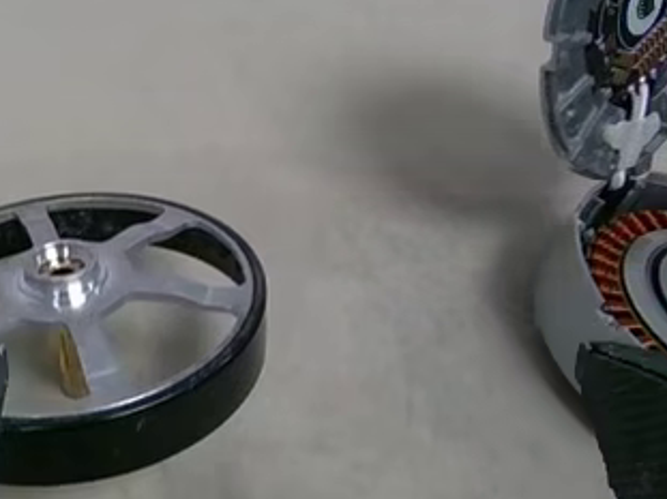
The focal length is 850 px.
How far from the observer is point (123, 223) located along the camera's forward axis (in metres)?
0.187

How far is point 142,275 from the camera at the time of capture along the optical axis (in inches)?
6.30

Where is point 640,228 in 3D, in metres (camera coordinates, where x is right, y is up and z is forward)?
(0.079, 0.005, 0.240)

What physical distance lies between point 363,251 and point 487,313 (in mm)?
35

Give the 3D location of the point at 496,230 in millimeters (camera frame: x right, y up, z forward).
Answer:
(44, 5, 248)

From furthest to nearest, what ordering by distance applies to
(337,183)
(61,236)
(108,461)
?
1. (337,183)
2. (61,236)
3. (108,461)

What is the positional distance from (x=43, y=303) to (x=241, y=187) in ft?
0.305

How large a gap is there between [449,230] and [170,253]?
86mm

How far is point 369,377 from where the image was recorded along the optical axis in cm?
19.7

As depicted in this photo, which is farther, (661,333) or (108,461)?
(661,333)

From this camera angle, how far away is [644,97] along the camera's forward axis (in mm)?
234

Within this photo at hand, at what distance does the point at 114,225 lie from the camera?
7.33 inches

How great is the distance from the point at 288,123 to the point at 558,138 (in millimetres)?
82

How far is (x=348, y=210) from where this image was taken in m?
0.237

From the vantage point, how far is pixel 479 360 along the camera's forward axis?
0.211 meters

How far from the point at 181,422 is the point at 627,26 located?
0.151 metres

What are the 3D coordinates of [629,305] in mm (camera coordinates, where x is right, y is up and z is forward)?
(69, -14, 213)

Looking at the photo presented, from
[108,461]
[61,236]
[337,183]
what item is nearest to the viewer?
[108,461]

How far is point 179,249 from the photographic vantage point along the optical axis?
0.184 meters

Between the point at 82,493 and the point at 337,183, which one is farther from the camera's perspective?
the point at 337,183

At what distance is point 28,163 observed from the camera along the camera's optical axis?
21.8 centimetres

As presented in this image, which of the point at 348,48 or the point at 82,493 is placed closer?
the point at 82,493

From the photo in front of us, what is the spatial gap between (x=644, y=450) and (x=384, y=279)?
5.15 inches
